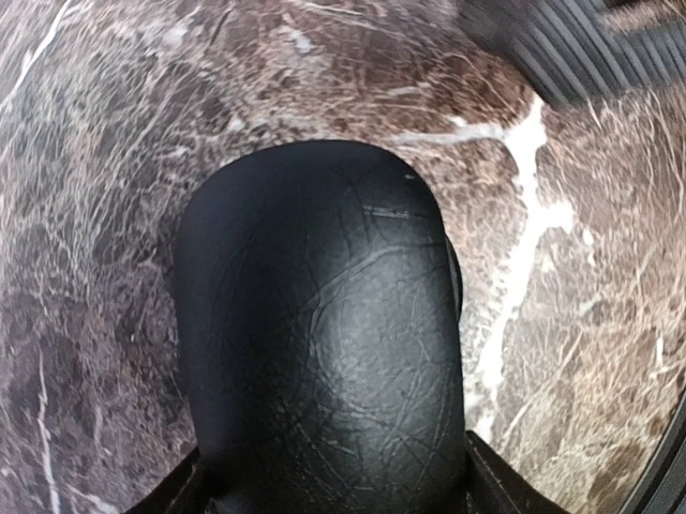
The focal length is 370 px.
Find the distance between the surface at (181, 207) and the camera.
~4.4 in
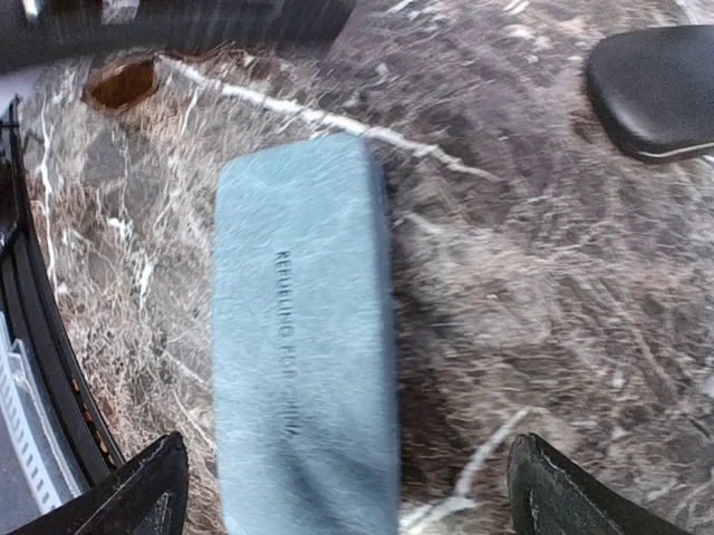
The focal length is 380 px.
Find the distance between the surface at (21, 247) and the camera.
~10.1 in
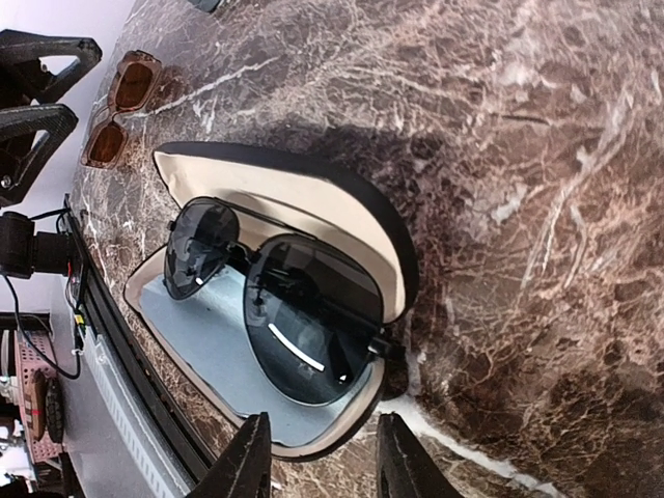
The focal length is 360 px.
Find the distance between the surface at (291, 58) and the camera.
~7.1 in
